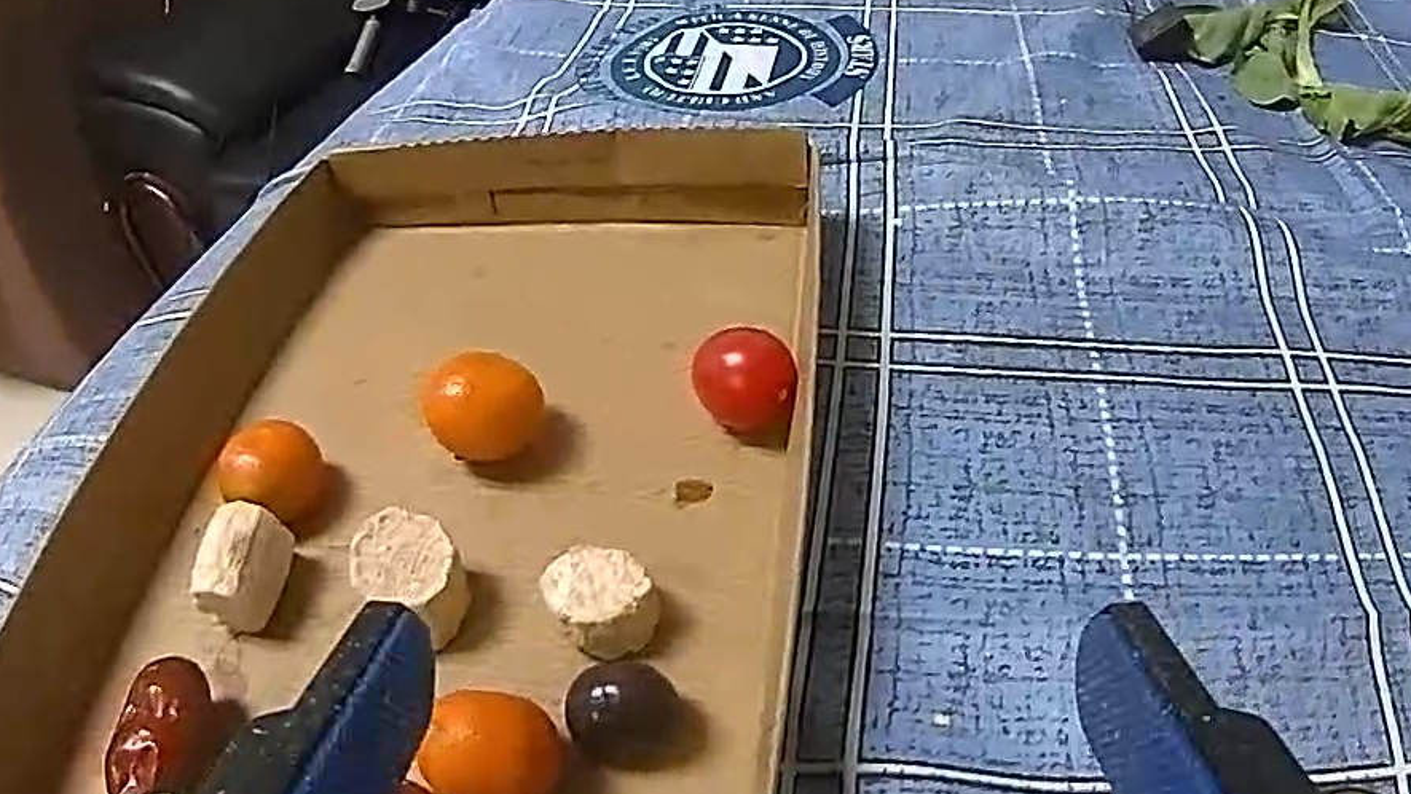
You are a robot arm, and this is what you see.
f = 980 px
In a y-up frame laid over the photo, is the y component of the offset vector from the tomato seen at (745, 377) toward the dark plum positive or negative?
Negative.
Rejecting the object shown lower in the frame, which of the dark plum or the tomato seen at (745, 377) would be chosen?
The tomato.
